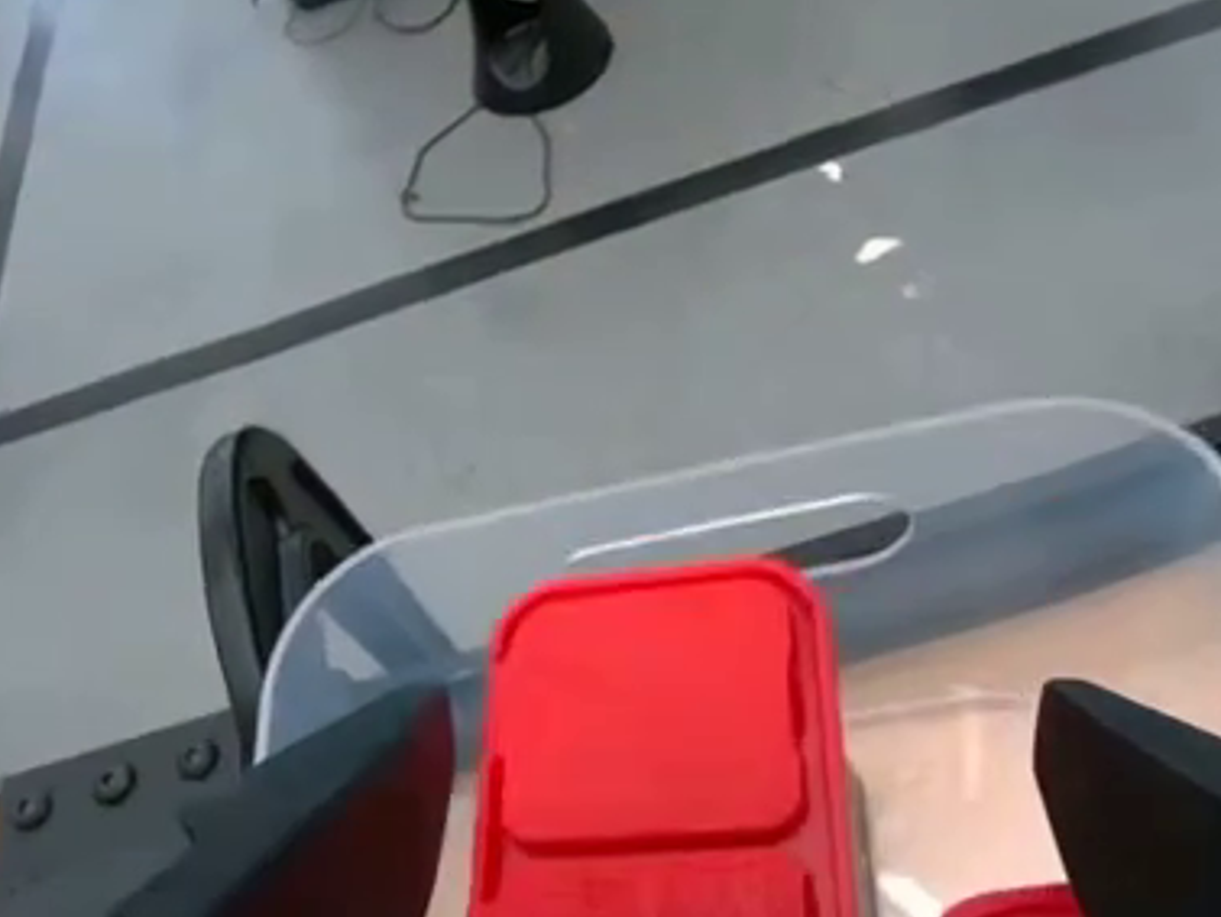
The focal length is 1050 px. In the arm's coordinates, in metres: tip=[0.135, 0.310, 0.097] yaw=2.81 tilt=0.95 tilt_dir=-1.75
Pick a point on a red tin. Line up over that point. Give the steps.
Red tin: pixel (662, 814)
Where the gripper would land: (758, 801)
Offset right in the image ≈ -0.012 m
Offset up in the image ≈ 0.000 m
Image right, in the arm's axes = (cos(yaw), sin(yaw)) = (cos(2.81), sin(2.81)) = (-0.946, 0.326)
Image up, in the arm's axes = (-sin(yaw), cos(yaw)) = (-0.326, -0.946)
Move = offset right × image right + offset up × image up = -0.012 × (-0.946, 0.326) + 0.000 × (-0.326, -0.946) = (0.011, -0.004) m
Target = tip + move = (0.135, 0.310) + (0.011, -0.004) = (0.146, 0.306) m
Length of the move = √(0.011² + (-0.004)²) = 0.012 m
Lined up before moving (within 0.02 m)? 0.012 < 0.02, so yes
